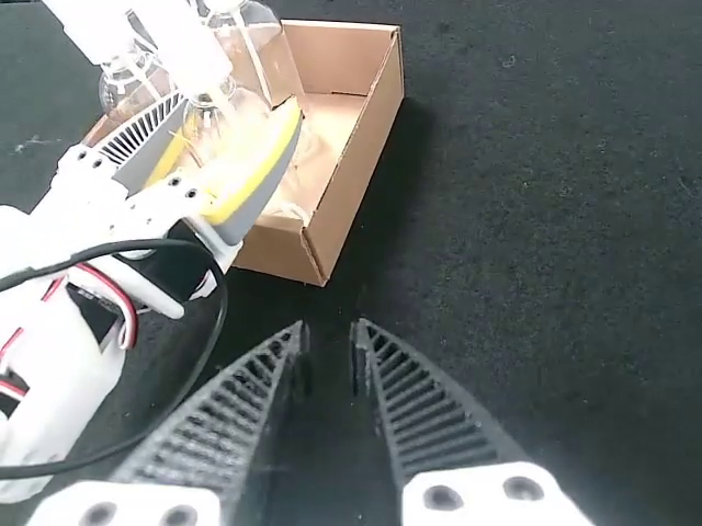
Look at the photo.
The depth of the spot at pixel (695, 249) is 231 millimetres.
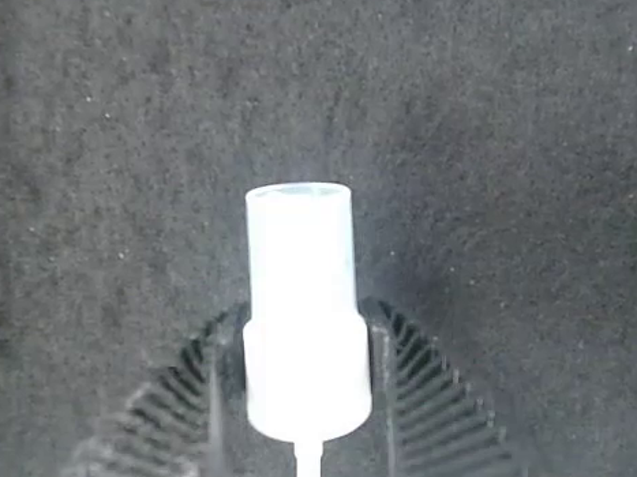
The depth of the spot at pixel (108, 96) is 156 millimetres.
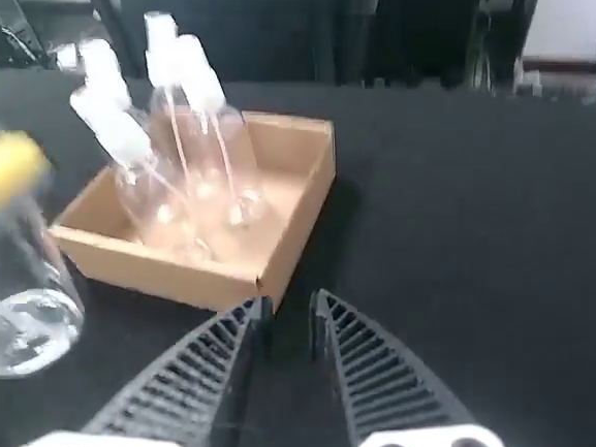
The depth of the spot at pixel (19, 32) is 1792 millimetres.
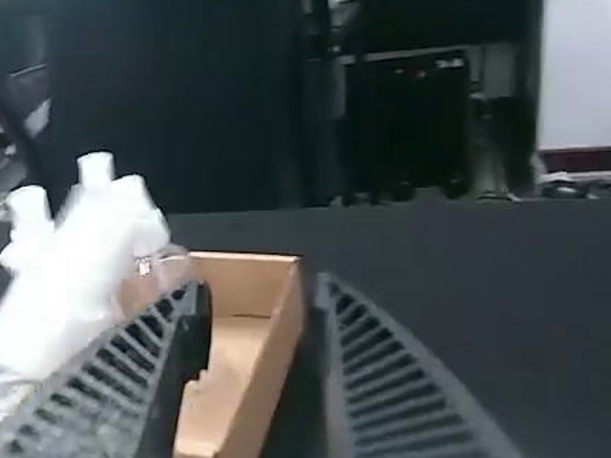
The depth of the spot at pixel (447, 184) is 1601 millimetres.
